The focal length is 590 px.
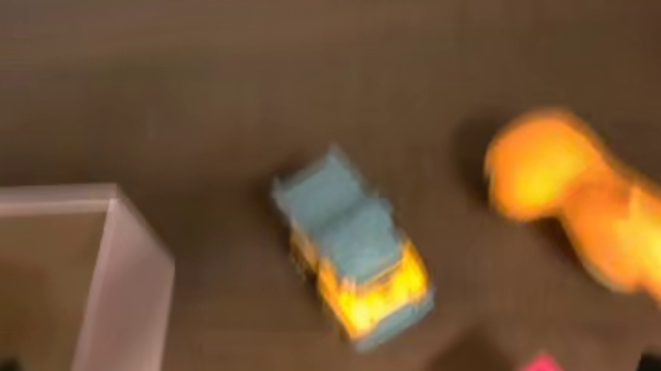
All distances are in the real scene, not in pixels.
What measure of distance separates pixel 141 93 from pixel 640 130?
397 millimetres

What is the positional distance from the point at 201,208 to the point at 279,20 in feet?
0.66

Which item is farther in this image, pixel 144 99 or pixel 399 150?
pixel 144 99

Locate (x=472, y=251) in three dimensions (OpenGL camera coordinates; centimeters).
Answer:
(9.3, -4.4, -39.3)

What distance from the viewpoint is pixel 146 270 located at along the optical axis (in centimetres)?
35.7

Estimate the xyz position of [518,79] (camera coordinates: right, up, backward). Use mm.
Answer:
(149, 85, -470)

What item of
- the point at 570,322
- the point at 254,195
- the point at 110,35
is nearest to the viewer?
the point at 570,322

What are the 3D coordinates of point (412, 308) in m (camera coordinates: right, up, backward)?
(0.048, -0.072, -0.349)

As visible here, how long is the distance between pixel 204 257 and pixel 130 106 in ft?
0.55

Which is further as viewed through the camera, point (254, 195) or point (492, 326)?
point (254, 195)

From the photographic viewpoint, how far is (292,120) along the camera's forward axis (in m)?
0.47

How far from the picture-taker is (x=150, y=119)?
48.7 cm

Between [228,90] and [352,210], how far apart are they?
204 millimetres

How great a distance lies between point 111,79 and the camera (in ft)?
1.70

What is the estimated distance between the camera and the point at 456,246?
1.299ft

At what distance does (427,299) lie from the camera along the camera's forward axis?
354 mm

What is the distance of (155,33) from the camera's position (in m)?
0.55

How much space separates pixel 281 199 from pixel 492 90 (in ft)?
0.68

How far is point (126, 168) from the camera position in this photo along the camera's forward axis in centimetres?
46.1

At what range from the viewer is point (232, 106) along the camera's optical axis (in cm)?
48.5

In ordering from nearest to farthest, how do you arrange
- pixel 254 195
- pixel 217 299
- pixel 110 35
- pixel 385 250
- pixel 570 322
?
pixel 385 250
pixel 570 322
pixel 217 299
pixel 254 195
pixel 110 35

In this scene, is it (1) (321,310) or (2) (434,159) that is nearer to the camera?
(1) (321,310)

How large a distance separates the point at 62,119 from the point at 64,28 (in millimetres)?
120
